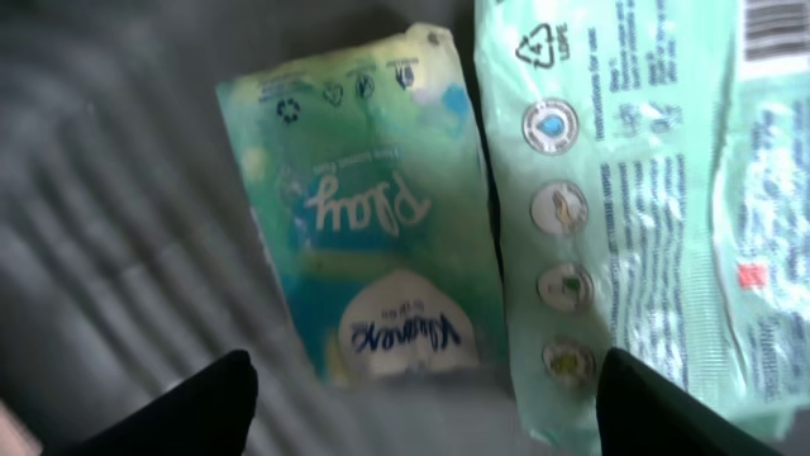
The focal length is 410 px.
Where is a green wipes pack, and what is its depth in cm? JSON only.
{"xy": [349, 122], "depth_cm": 8.7}
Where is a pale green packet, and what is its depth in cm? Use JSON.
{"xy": [603, 70], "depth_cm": 8.5}
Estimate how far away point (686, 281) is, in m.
0.092
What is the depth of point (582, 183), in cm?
8.9
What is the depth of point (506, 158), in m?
0.090
